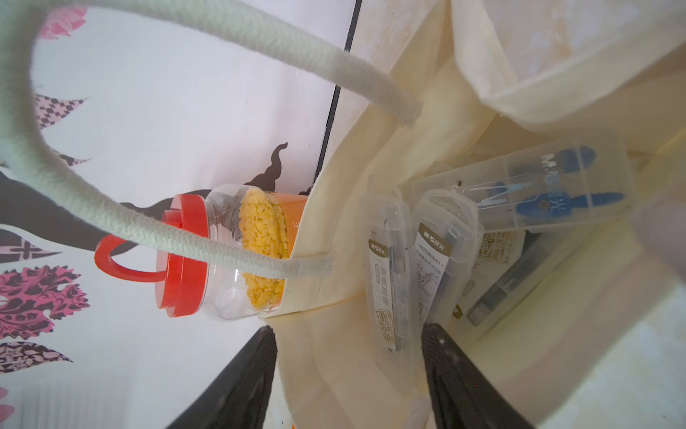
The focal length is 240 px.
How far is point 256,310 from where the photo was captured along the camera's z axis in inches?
10.36

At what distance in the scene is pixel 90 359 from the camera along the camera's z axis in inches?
12.78

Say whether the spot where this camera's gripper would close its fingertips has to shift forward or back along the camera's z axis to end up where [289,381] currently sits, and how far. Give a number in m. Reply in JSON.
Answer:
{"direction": "forward", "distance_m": 0.058}

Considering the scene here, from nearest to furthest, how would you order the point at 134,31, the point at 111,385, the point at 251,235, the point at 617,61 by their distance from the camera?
the point at 617,61
the point at 251,235
the point at 134,31
the point at 111,385

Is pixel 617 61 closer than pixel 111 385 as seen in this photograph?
Yes

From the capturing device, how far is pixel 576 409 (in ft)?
0.53

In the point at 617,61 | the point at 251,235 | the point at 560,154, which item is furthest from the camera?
the point at 251,235

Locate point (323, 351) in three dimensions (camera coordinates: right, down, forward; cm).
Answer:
(-1.7, 10.1, 17.8)

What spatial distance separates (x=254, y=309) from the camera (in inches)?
10.26

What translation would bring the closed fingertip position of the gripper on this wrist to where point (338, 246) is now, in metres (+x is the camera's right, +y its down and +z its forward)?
(-0.005, -0.022, 0.085)

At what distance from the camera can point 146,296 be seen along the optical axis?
0.34 metres

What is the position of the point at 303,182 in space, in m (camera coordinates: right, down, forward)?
(-0.076, -0.040, 0.434)

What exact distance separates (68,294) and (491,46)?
46.7cm

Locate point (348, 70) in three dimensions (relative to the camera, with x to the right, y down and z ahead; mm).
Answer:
(1, -50, 95)

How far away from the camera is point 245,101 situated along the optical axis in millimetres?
348

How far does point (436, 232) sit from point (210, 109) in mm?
330

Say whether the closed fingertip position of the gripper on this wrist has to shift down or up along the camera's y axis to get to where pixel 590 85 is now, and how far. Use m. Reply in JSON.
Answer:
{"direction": "up", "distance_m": 0.088}

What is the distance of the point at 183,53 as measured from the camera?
0.29m

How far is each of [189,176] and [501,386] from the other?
0.38 m

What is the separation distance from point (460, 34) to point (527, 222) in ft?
0.34

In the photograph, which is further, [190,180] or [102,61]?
[190,180]

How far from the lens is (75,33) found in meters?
0.24

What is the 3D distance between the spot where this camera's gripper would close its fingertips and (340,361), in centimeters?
10.0

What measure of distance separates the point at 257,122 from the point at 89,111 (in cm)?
17.9

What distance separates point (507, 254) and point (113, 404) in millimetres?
554

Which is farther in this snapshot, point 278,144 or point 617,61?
point 278,144

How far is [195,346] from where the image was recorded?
1.336 ft
